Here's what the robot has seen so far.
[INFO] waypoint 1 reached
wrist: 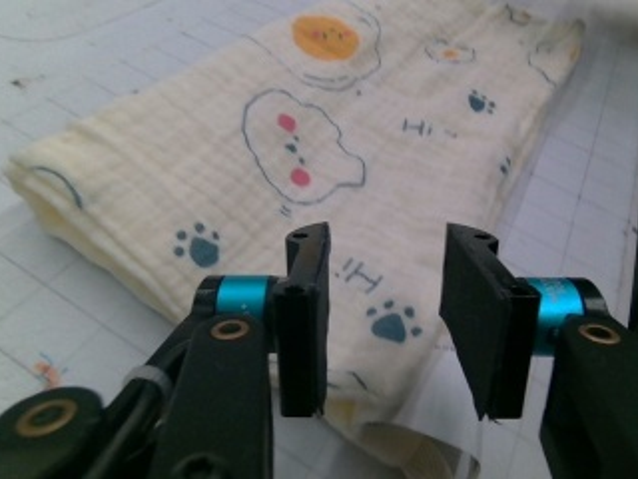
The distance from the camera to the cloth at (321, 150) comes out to 189 mm.
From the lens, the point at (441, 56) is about 256 mm away.
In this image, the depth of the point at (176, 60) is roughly 216 mm.
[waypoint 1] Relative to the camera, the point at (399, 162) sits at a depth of 192 mm.
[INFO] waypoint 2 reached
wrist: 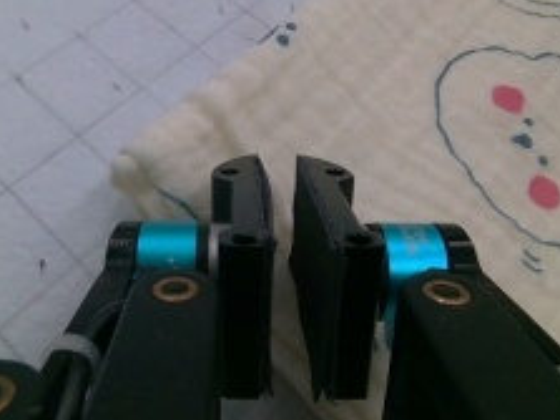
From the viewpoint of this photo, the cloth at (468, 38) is 154 mm away.
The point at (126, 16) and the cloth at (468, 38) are 94 mm apart.
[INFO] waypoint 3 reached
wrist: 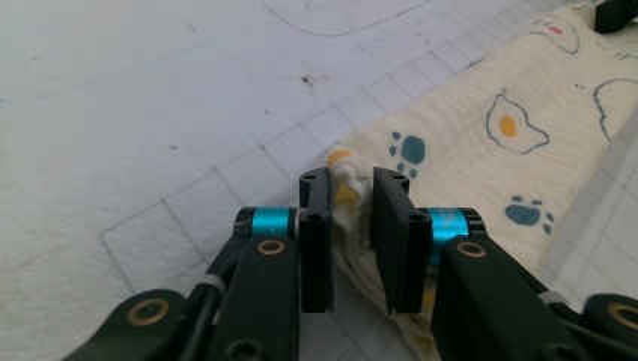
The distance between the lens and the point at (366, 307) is 102 mm.
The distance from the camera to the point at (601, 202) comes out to 157 mm.
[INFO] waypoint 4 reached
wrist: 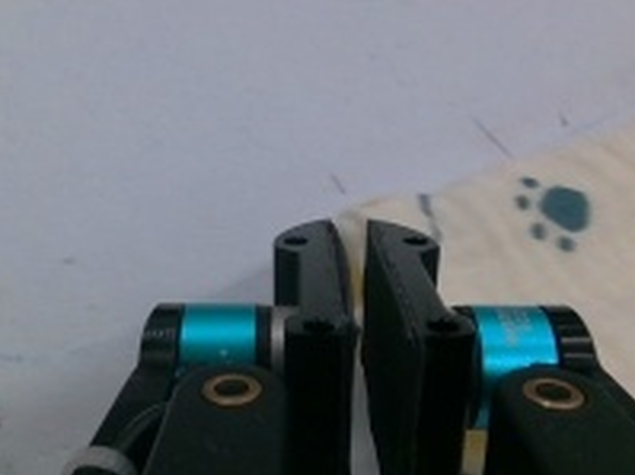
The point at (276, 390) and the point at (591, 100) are 150 mm apart.
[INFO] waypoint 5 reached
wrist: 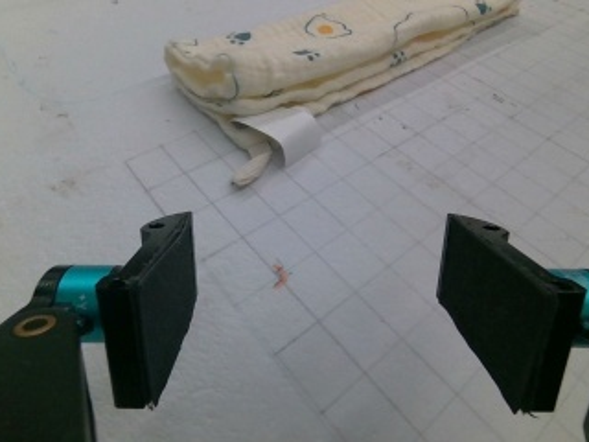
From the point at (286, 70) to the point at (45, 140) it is 127 mm.
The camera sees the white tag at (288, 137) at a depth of 194 mm.
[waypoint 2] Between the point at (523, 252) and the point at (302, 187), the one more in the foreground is the point at (302, 187).
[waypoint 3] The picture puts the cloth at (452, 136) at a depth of 134 mm.
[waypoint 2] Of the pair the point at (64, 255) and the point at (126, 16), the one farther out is the point at (126, 16).
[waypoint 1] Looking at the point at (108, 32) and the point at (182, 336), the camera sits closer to the point at (182, 336).
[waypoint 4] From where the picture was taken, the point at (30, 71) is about 157 mm away.
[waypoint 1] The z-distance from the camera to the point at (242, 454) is 47 mm.
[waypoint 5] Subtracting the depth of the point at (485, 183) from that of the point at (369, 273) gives -41 mm.
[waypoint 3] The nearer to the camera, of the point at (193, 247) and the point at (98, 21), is the point at (193, 247).
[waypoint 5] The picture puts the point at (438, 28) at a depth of 265 mm.
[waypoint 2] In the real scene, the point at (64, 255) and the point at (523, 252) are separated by 92 mm, point to point.
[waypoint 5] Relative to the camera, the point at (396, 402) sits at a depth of 133 mm.
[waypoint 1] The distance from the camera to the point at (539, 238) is 175 mm.
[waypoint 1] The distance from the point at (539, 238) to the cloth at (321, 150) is 99 mm.
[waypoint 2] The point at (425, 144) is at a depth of 120 mm.
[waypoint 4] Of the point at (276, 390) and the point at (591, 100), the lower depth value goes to the point at (276, 390).
